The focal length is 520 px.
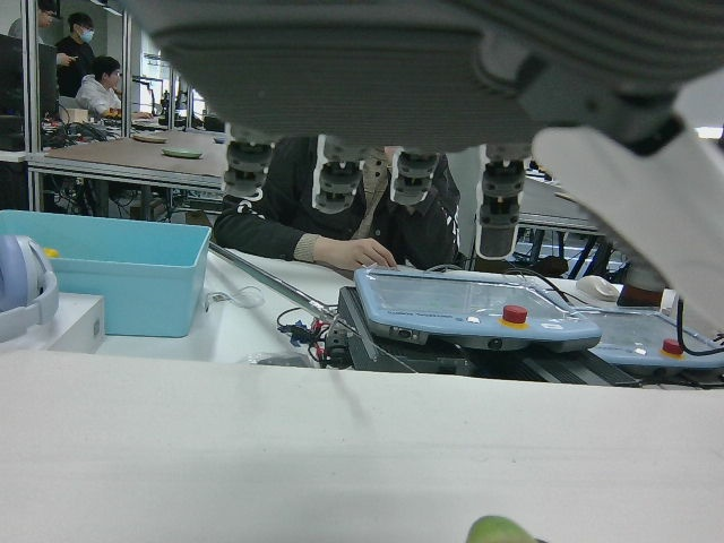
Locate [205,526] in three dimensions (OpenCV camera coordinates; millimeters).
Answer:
(-91, 148, 301)

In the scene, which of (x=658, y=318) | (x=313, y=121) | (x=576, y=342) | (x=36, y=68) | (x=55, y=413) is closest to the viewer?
(x=313, y=121)

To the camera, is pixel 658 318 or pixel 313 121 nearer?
pixel 313 121

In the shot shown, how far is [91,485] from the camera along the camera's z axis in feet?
1.045

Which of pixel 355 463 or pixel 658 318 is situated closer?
pixel 355 463

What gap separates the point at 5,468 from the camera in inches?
12.69

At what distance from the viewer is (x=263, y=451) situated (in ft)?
1.217

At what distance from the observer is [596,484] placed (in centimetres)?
38.7

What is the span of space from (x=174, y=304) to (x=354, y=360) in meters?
0.248

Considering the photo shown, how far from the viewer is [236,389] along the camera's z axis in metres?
0.445

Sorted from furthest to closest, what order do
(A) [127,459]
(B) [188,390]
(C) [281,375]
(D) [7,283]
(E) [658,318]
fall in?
1. (E) [658,318]
2. (D) [7,283]
3. (C) [281,375]
4. (B) [188,390]
5. (A) [127,459]

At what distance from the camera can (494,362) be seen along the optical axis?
0.655m

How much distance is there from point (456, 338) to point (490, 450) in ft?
0.743

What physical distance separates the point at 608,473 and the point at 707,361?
475mm

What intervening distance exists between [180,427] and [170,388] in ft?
0.187

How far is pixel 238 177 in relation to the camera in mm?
209

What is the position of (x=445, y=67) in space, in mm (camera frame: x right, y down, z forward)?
(13, -32, 83)

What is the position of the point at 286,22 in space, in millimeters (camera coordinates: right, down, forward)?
(-11, -36, 77)

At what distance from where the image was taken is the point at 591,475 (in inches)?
15.60

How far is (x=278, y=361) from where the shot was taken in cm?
63.5

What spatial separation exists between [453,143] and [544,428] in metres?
0.408

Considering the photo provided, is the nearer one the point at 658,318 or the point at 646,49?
the point at 646,49
